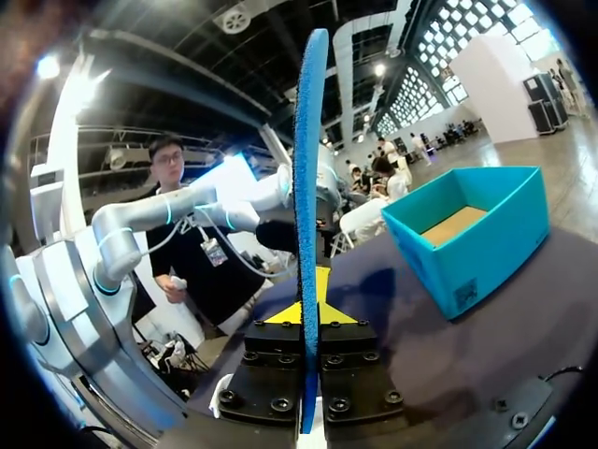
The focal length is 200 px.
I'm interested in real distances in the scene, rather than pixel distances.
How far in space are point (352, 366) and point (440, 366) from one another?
0.237 meters

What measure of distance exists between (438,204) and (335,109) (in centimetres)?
799.2

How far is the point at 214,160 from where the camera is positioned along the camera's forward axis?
19.506 feet

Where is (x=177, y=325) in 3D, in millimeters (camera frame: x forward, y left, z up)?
(2210, 2058, -1460)

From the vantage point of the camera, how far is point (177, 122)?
389.4 cm

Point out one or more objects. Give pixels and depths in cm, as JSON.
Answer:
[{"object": "insole", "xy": [306, 168], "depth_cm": 6.6}, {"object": "box", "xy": [467, 234], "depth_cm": 19.9}]

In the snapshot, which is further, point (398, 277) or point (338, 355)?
point (398, 277)

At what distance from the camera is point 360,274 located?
577mm

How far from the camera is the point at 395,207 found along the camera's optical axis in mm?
553

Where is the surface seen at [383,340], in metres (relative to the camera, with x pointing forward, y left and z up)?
(0.293, -0.126, -0.194)

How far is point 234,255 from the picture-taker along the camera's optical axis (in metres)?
0.924

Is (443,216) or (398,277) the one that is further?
(443,216)

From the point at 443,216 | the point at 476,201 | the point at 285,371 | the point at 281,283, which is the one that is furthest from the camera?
the point at 281,283

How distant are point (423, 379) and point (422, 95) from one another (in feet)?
27.376

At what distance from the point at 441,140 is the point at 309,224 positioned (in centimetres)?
799.8

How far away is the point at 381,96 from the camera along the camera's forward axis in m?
6.595

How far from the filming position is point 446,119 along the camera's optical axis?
502.0 centimetres

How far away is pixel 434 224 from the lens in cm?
54.4
